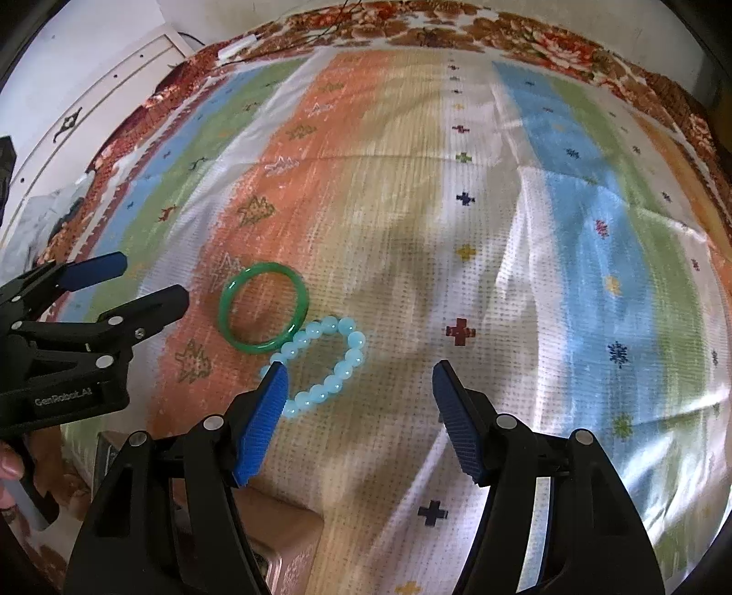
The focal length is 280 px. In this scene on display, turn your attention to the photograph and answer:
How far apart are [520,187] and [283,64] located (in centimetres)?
58.5

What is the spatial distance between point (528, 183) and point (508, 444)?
0.24m

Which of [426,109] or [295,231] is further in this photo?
[426,109]

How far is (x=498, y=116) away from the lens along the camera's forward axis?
0.879 ft

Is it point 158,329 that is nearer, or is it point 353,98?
point 158,329

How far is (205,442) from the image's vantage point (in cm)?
6.3

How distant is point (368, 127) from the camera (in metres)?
0.28

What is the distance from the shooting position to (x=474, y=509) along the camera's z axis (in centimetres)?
11.8

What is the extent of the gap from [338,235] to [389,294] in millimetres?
66

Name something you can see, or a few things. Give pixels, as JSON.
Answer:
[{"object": "floral rug", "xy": [571, 41]}]

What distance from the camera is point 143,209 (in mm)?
288

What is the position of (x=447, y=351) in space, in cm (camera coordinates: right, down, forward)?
(5.2, 3.2, 17.0)

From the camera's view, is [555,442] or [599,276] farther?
[599,276]

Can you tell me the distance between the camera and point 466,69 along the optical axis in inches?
13.48

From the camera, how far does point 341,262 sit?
20.9 cm

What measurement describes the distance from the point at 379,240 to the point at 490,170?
0.13 metres

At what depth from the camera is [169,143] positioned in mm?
370

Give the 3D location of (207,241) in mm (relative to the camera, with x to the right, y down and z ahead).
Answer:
(-152, -56, 238)
